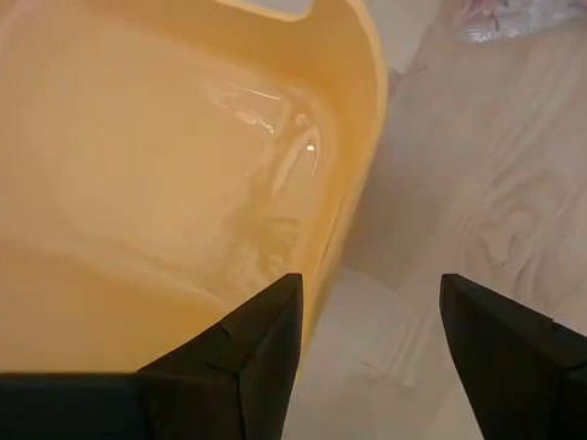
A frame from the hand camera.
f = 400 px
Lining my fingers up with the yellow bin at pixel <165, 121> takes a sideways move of 9.4 cm to the left.
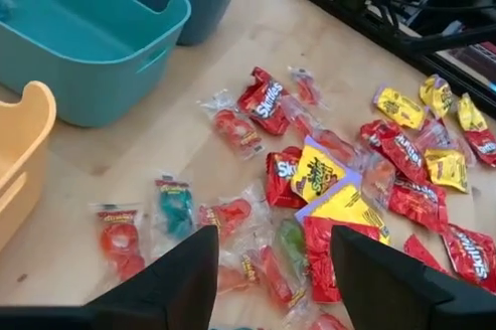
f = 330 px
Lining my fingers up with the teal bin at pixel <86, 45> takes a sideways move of 16.3 cm to the left.
